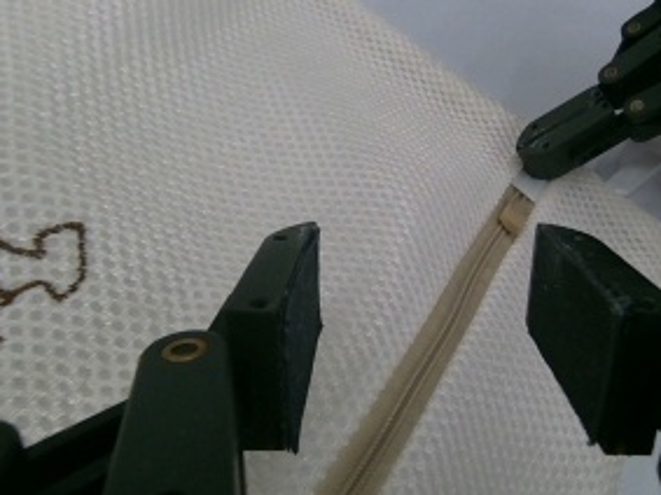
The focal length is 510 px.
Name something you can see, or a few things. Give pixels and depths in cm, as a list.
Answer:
- zipper (442, 337): 17.6 cm

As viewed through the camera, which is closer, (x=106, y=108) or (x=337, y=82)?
(x=106, y=108)

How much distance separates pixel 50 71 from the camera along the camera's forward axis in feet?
0.580

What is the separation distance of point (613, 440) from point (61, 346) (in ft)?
0.422

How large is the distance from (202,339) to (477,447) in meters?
0.117

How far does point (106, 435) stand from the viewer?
0.072 m

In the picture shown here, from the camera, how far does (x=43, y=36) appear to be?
7.20 inches

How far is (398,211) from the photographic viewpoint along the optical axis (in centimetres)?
19.4

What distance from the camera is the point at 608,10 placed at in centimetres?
29.6

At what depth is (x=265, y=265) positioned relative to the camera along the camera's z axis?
9.4 cm

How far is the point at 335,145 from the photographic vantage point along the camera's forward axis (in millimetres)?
204

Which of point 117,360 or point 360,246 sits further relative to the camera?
point 360,246

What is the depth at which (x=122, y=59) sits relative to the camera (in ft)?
0.624

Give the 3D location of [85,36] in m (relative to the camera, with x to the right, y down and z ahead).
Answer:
(-0.086, -0.075, 0.188)

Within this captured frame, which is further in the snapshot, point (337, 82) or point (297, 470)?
point (337, 82)

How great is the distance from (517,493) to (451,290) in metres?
0.071

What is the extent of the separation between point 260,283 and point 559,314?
0.179 ft

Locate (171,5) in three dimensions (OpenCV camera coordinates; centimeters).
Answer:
(-6.3, -9.6, 20.9)
